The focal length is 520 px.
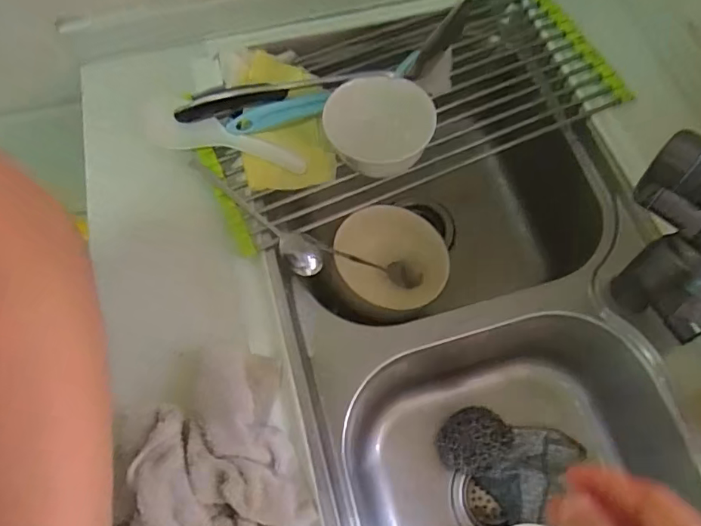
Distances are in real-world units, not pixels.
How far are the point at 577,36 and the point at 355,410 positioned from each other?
0.51m

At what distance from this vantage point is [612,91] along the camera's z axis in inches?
22.22

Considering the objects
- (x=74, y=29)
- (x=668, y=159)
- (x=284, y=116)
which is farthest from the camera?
(x=74, y=29)

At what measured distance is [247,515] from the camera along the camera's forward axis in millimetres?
404

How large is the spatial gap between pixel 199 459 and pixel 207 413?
3.5 cm

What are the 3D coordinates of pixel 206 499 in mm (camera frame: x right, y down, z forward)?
(-110, 182, 407)

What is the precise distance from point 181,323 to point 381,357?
7.60 inches

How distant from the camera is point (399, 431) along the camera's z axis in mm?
606

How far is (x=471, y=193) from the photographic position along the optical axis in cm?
72.4

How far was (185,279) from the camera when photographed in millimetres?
526

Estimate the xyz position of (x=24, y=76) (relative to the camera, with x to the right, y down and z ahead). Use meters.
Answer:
(-0.381, -0.219, 0.636)

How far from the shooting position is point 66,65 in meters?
0.66

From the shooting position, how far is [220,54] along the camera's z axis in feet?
2.05

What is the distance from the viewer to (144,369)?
1.563 ft

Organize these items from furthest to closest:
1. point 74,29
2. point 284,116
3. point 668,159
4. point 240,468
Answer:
point 74,29 → point 284,116 → point 240,468 → point 668,159

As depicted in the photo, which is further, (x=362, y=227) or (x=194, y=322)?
(x=362, y=227)

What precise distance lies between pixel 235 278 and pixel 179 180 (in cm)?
13.2

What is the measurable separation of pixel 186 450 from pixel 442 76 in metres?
0.44

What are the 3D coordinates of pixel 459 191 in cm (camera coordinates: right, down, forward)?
(15.6, -10.2, 72.6)

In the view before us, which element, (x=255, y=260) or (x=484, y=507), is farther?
(x=484, y=507)

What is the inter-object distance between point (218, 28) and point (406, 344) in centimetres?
45.4

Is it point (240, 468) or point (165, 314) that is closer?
point (240, 468)

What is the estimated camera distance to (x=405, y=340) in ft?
1.60
